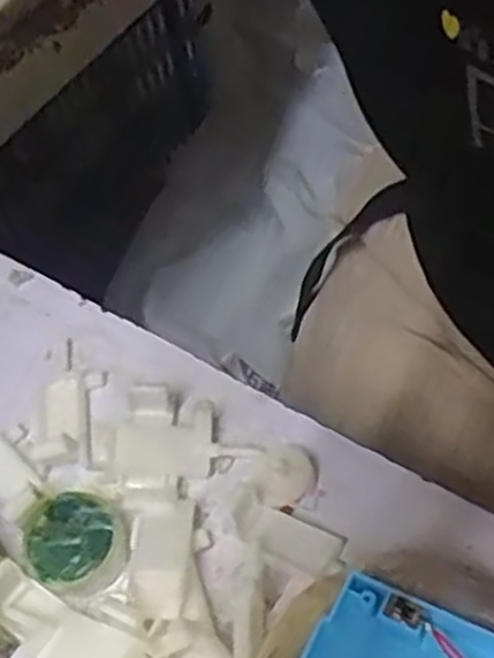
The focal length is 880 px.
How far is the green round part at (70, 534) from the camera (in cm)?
29.9
